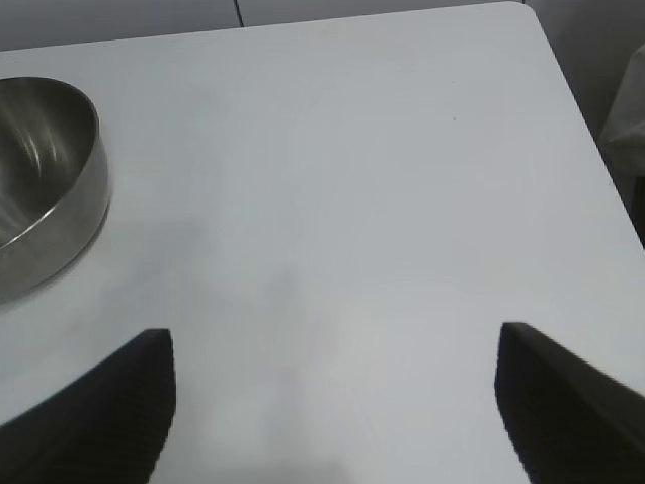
Compute the depth of point (115, 83) in camera coordinates.
575 millimeters

Q: distance between point (115, 83) and point (472, 249)?
425 millimeters

Is point (467, 340) nearer to the camera than point (493, 54), or the other way round?
Point (467, 340)

Say the depth of point (324, 463).
313 millimeters

Estimate how far point (467, 340) lies from point (206, 387) in the physical scene.
178 millimeters

Estimate the camera's range to point (472, 249).
404 millimeters

What distance is point (58, 316) from the camera at?
389 millimeters

At what distance from the camera does point (206, 387) appear?
347 millimeters

